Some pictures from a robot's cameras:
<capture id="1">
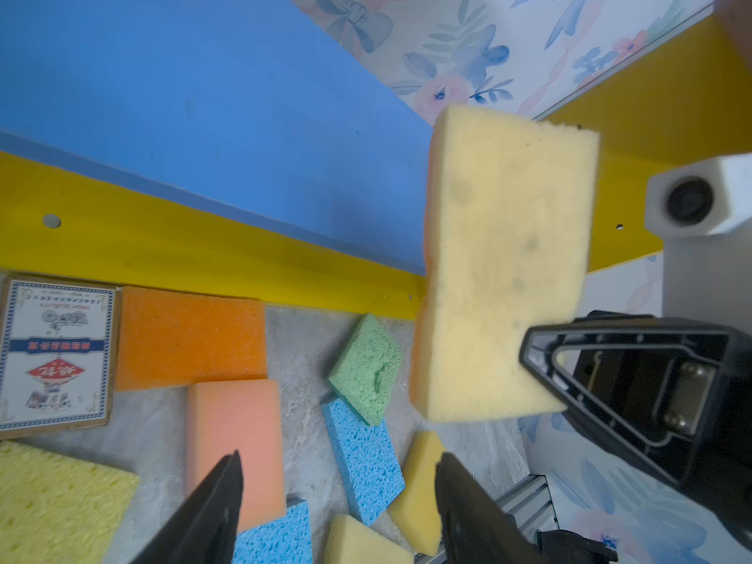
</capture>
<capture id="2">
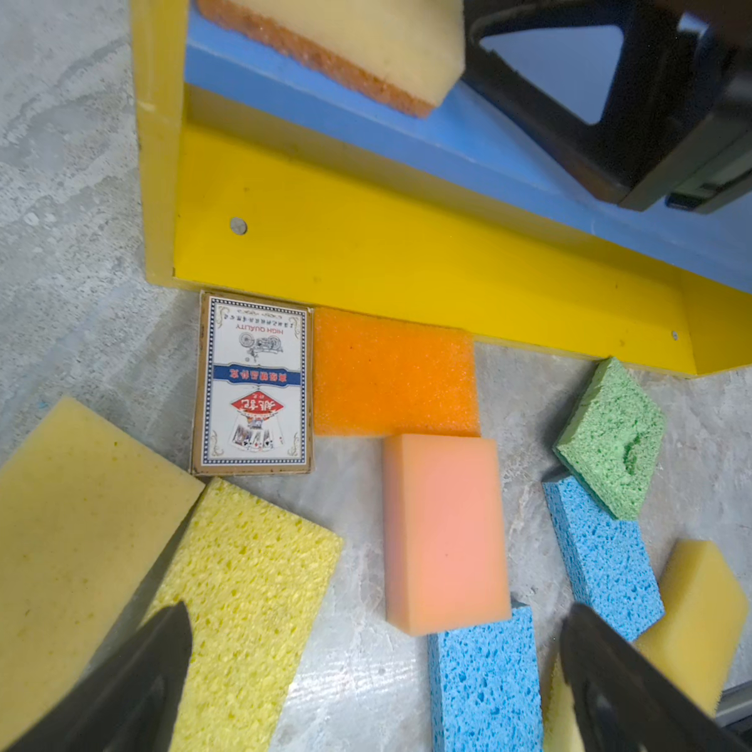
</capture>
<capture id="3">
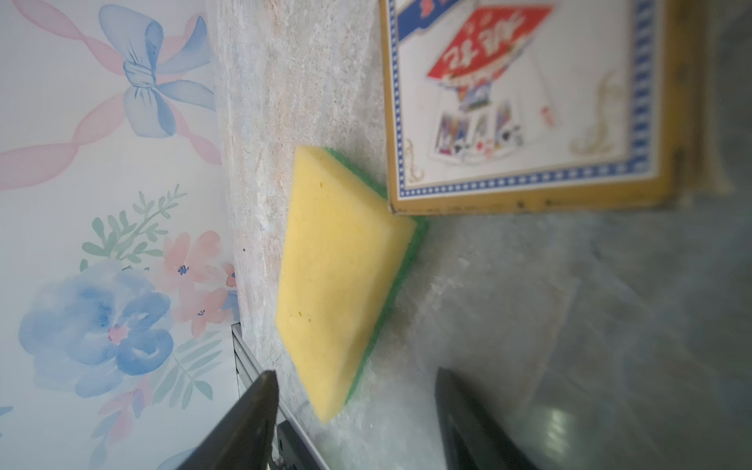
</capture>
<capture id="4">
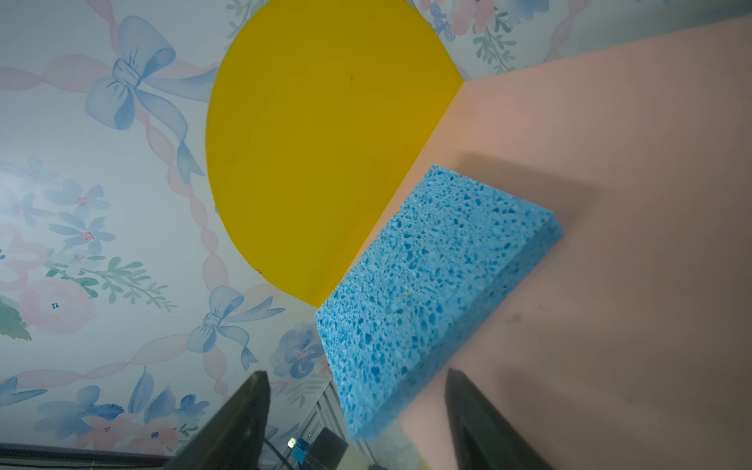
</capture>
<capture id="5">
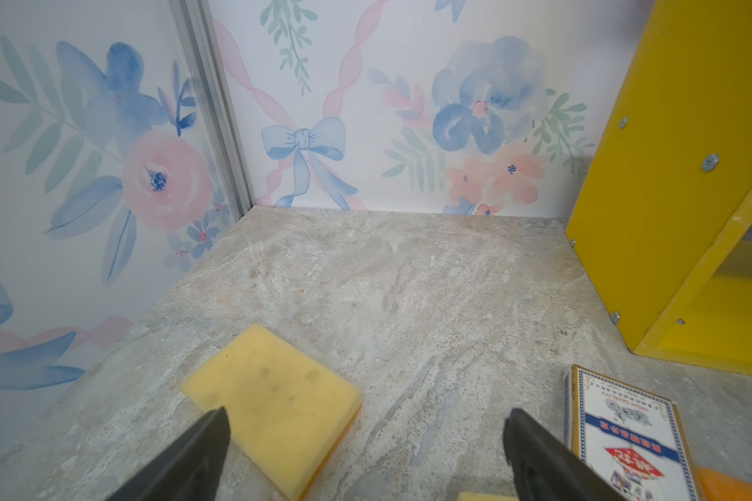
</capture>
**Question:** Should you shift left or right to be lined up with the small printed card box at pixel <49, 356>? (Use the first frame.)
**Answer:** Left

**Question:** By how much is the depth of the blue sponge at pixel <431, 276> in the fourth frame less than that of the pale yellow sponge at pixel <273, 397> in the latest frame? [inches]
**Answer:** 2.9 inches

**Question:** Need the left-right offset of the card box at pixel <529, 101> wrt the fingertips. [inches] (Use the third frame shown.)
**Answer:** Right 1.3 inches

